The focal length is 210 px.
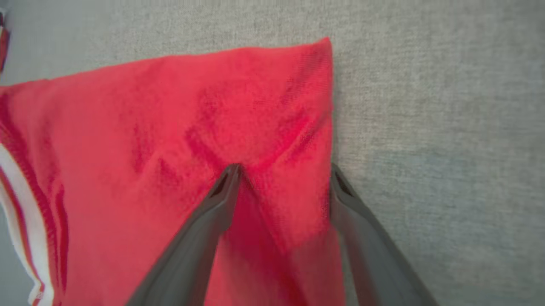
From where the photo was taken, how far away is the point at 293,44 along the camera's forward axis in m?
0.101

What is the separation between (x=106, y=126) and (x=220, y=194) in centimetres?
9.9

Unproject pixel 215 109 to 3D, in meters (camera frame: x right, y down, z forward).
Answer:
(-0.029, -0.022, 0.106)

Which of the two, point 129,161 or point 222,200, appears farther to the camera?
point 129,161

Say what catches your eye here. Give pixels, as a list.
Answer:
- red cloth (170, 128)

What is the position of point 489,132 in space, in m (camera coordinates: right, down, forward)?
(0.080, -0.008, 0.074)

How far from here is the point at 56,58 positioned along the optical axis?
0.609ft

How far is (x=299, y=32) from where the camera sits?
100mm

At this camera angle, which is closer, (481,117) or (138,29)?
(481,117)

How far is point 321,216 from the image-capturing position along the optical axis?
0.088 metres

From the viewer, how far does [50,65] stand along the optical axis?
0.190 meters

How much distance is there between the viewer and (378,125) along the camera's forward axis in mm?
87

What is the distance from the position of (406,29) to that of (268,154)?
78 mm

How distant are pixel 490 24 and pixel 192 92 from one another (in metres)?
0.131

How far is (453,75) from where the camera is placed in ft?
0.257

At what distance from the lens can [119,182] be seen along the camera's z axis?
0.123 m

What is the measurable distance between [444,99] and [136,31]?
18.4 cm
